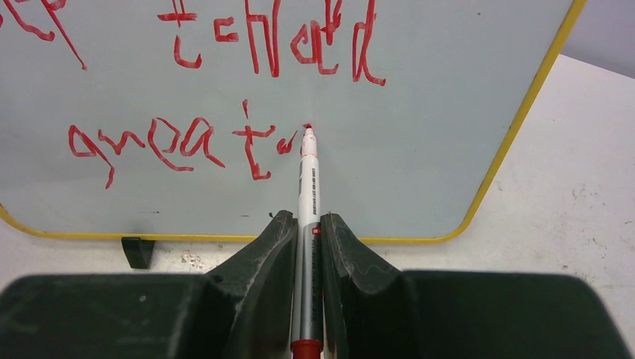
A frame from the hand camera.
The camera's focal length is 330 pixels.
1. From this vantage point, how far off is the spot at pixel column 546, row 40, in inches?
6.5 inches or so.
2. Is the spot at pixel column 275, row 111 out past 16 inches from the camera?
No
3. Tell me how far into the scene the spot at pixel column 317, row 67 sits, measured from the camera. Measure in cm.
The camera is 17.5 centimeters from the spot at pixel column 317, row 67.
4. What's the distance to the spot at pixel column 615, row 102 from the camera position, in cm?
It's roughly 40.6 centimeters from the lens.
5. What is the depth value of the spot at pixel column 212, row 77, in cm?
I'd say 17.7 centimeters.
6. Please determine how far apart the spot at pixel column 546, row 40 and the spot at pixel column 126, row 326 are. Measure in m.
Looks like 0.211 meters.
